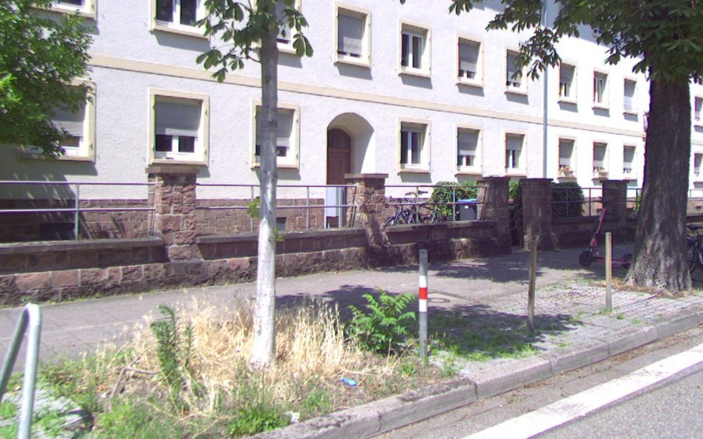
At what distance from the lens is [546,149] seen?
24.7 metres

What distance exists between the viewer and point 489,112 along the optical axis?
2238 cm

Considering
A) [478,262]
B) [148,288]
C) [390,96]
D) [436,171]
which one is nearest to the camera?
[148,288]

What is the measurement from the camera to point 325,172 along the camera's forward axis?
17.7 m

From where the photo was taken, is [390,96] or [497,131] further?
[497,131]

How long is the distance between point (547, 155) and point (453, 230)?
14043 mm

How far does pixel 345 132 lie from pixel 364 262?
9173 millimetres

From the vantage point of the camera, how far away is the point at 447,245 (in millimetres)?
11998

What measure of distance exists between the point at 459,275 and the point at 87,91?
895 cm

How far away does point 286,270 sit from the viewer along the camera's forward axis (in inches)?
380

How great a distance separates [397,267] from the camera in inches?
415

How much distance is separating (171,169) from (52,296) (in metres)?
2.11

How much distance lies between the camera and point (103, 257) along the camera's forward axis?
7.92m

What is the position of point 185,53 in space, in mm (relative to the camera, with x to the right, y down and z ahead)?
(-3984, -3834, 14864)

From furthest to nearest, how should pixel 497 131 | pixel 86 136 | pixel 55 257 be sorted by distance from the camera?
pixel 497 131 → pixel 86 136 → pixel 55 257

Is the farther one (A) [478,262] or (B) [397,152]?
(B) [397,152]

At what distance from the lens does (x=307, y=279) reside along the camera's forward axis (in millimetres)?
9250

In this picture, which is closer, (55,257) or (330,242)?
(55,257)

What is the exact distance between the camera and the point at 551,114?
81.8 feet

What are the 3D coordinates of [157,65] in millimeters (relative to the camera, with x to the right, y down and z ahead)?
(-4511, -3449, 14407)

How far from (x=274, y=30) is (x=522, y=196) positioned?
11.1 m

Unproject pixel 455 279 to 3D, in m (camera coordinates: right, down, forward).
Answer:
(1.53, 0.85, 9.36)

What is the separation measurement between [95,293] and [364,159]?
39.6ft
